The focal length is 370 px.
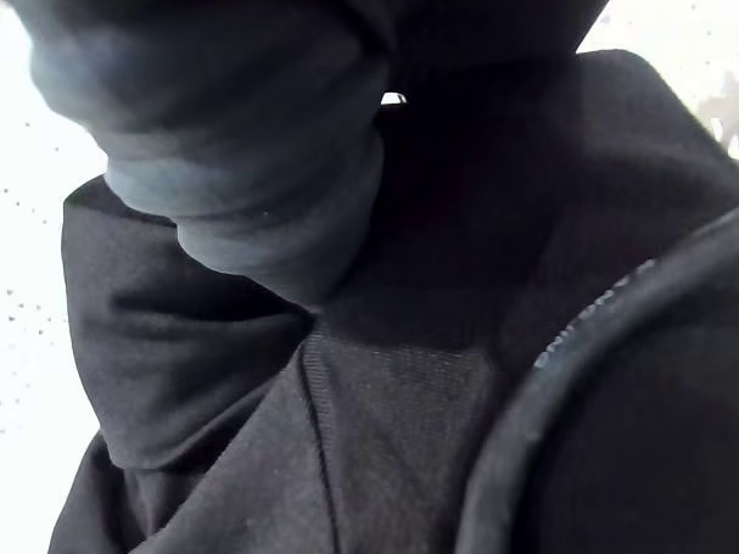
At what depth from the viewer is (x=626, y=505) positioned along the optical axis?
0.07m

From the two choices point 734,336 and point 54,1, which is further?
point 734,336

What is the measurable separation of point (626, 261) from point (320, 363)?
3.00 inches

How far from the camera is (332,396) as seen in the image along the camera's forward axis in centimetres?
7.7

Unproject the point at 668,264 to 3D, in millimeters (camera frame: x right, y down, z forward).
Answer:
(69, -3, 88)

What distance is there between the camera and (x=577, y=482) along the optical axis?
7.4 cm

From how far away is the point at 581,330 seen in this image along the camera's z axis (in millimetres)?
84

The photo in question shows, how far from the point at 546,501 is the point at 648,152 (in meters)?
0.09

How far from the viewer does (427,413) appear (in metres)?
0.08

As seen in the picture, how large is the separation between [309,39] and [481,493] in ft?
0.30

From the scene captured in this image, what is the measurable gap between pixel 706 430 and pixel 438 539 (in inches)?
2.33

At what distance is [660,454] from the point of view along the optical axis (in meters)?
0.07

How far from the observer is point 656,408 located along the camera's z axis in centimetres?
7.9

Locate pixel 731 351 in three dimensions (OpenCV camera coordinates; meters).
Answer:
(0.081, 0.017, 0.084)

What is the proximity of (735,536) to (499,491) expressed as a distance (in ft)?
0.14

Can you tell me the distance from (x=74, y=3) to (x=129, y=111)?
1.8 cm

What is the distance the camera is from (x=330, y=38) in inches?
2.48

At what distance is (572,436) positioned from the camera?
0.253 ft

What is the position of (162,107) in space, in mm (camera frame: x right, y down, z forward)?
(-40, -33, 71)
